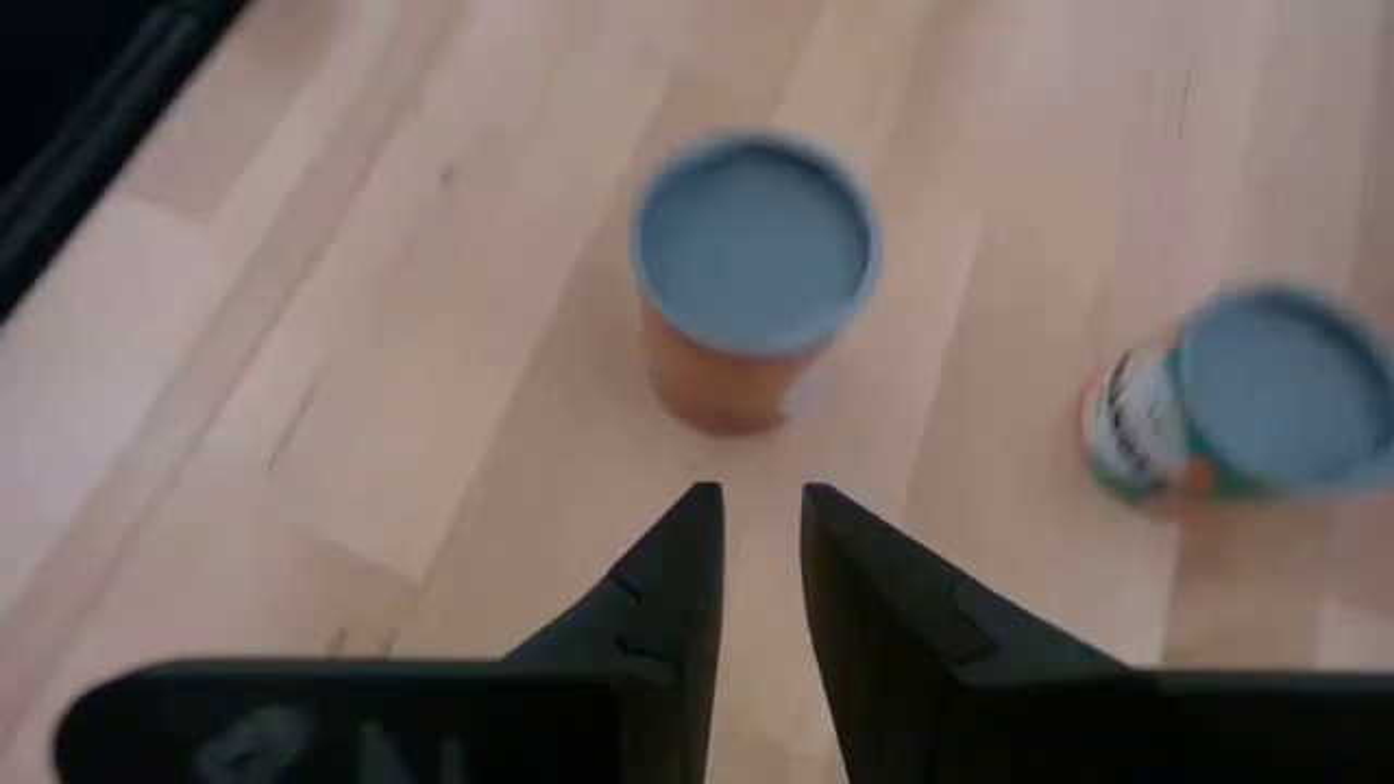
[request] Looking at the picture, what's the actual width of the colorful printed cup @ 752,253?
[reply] About 5.9 cm across.
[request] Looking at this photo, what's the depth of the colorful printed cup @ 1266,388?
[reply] 21.0 cm from the camera.
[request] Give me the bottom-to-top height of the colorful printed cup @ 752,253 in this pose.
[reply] It's 8.4 cm tall.
